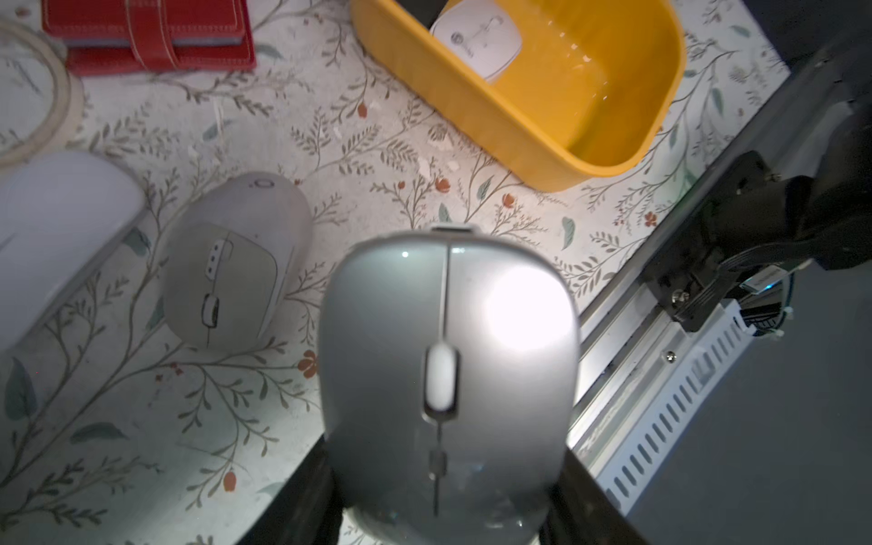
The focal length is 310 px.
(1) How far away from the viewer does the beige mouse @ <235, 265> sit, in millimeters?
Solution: About 165 millimeters.
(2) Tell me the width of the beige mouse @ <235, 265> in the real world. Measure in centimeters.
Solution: Roughly 7.2 centimeters.
